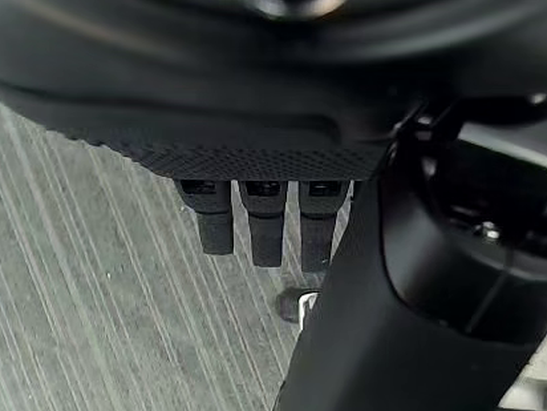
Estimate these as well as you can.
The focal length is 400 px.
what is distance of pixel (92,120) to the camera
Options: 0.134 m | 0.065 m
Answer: 0.065 m
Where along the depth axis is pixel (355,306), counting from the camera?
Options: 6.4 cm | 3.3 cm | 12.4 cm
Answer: 6.4 cm
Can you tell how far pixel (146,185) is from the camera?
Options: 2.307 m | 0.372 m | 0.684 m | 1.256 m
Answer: 0.684 m
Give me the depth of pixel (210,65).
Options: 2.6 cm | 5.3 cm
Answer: 5.3 cm
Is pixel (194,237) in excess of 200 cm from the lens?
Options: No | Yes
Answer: No
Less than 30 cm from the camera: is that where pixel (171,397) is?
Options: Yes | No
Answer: No
